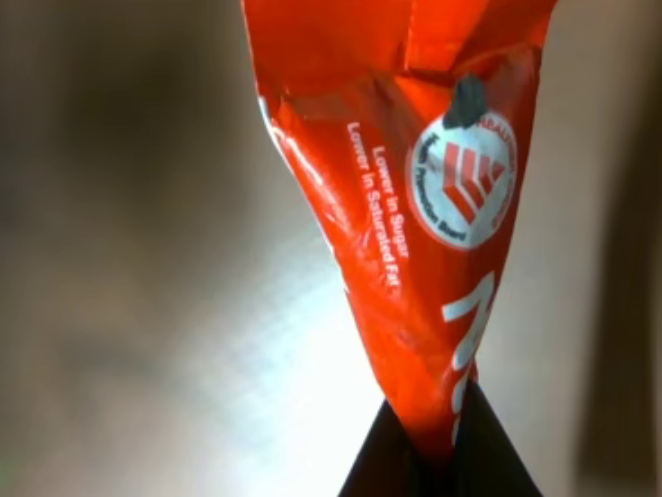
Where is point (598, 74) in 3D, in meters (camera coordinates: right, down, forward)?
(0.068, -0.044, 0.138)

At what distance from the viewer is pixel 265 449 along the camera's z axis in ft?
0.660

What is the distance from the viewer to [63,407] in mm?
236

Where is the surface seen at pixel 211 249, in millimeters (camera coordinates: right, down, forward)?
(-37, 0, 196)

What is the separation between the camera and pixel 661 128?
5.29 inches

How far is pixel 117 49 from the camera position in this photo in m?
0.198

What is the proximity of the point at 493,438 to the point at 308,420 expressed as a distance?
0.417 feet

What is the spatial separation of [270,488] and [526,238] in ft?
0.395

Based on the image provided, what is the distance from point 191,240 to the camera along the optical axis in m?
0.199

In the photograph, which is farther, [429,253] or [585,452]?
[585,452]

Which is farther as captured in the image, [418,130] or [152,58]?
[152,58]

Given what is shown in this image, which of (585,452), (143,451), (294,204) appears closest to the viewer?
(585,452)

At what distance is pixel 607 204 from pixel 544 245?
0.020m

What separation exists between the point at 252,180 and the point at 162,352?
0.070 metres

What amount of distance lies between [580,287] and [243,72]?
11.7cm

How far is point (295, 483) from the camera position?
7.82 inches

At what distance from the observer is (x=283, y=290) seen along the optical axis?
18.8 cm

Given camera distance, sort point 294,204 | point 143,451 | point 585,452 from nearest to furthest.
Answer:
point 585,452
point 294,204
point 143,451

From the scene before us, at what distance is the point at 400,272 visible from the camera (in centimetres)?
6.6

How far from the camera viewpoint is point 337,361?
0.184 meters

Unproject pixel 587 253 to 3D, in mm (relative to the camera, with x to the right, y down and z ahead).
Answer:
(68, 1, 147)

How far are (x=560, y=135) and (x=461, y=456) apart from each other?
0.104 meters

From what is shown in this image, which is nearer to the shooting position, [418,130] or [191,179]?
[418,130]
